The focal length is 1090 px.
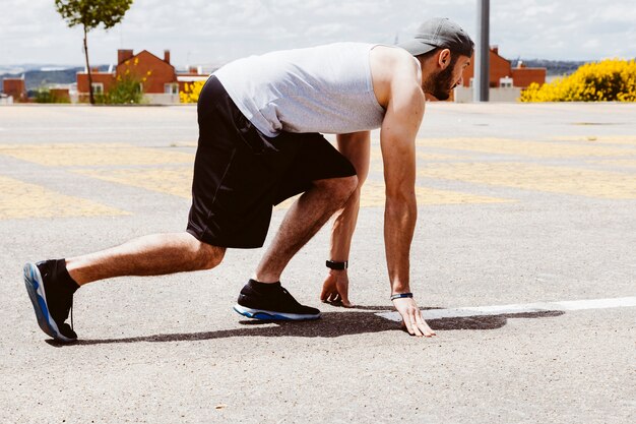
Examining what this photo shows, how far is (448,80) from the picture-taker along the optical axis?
446cm

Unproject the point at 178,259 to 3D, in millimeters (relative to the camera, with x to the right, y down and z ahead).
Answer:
(-547, 187, 4266)

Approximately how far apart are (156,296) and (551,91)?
3518 cm

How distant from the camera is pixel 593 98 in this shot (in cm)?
3688

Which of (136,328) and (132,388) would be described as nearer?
(132,388)

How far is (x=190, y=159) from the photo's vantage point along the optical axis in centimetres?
1371

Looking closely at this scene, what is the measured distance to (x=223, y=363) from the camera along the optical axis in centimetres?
396

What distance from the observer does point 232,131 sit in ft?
14.1

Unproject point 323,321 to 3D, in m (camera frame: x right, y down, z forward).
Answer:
(0.02, 0.47, 4.69)

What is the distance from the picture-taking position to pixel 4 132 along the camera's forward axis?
18.8 meters

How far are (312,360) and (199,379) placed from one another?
48 cm

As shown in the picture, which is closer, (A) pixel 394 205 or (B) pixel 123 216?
(A) pixel 394 205

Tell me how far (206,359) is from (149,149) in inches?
456

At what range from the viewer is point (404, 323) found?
4453 millimetres

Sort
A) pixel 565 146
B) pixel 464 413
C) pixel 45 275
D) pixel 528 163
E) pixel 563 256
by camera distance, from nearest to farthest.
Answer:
1. pixel 464 413
2. pixel 45 275
3. pixel 563 256
4. pixel 528 163
5. pixel 565 146

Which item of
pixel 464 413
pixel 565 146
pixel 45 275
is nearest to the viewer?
pixel 464 413

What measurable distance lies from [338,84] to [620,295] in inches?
75.6

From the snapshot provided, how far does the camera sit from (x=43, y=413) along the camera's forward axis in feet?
11.0

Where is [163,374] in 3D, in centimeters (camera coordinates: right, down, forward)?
(-54, 57, 379)

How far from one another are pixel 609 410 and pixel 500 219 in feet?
15.3

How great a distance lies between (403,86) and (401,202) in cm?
48

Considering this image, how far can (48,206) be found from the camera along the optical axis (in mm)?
8664
